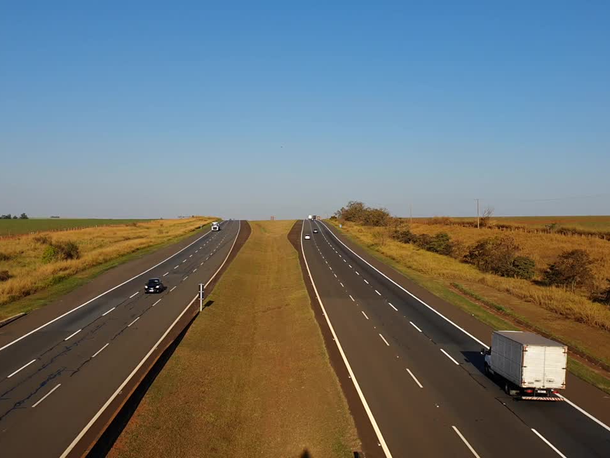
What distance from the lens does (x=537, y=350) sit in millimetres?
19736

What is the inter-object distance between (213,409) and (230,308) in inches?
773

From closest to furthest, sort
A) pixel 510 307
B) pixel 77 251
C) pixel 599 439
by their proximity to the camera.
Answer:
1. pixel 599 439
2. pixel 510 307
3. pixel 77 251

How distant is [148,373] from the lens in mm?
21931

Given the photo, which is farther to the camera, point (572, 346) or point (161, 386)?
point (572, 346)

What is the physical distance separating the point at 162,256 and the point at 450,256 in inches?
1829

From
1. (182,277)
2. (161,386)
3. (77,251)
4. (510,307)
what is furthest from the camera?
(77,251)

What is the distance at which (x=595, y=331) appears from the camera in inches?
1307

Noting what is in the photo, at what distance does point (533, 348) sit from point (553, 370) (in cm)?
134

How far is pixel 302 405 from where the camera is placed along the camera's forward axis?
20325mm

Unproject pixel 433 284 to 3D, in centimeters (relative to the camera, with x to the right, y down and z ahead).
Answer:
(1366, 601, 5001)

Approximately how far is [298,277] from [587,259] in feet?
107

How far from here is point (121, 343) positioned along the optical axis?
88.7 ft

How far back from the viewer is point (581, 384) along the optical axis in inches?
896

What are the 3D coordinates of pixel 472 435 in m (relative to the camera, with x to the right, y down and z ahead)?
(6.12, 7.60, 17.21)

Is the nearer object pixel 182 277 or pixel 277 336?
pixel 277 336

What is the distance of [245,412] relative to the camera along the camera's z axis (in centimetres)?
2049

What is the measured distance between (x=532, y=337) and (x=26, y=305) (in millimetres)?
36338

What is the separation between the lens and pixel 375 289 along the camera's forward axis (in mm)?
46777

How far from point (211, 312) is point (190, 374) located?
13.0 metres

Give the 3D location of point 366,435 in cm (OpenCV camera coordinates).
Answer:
(225, 768, 1709)

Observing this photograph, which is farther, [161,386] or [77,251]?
[77,251]

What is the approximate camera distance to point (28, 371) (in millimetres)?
21818
